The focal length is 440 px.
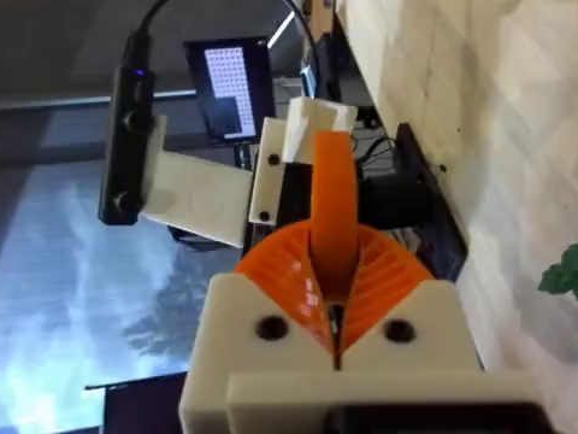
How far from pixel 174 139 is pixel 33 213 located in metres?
1.041

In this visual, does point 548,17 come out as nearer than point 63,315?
Yes

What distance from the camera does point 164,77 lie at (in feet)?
11.135

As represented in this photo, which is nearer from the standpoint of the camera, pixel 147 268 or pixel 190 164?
pixel 190 164

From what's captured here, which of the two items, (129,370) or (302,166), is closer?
(302,166)

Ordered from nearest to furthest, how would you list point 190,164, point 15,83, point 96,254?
point 190,164, point 96,254, point 15,83

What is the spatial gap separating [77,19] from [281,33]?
4.182 ft

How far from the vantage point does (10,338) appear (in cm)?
248.3

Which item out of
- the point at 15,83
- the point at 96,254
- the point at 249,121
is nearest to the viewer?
the point at 249,121

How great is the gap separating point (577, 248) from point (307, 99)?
179 mm

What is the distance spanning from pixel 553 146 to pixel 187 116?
338.4 centimetres

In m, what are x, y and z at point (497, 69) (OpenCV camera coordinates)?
(0.159, -0.113, 0.322)

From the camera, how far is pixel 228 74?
7.084 ft

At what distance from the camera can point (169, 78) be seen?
11.151 feet

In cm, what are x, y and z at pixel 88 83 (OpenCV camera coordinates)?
(-135.5, -90.7, 310.3)

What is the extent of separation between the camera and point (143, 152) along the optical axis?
1.154 feet

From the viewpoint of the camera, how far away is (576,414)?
279mm

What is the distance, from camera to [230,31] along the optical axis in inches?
126.94

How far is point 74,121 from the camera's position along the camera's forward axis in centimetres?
313.7

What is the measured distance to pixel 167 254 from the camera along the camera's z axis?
110.07 inches

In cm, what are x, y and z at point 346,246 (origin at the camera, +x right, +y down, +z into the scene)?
(2.0, 1.0, 14.9)

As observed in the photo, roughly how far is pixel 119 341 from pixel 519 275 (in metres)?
2.558

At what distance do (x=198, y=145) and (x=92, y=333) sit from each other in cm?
147.7
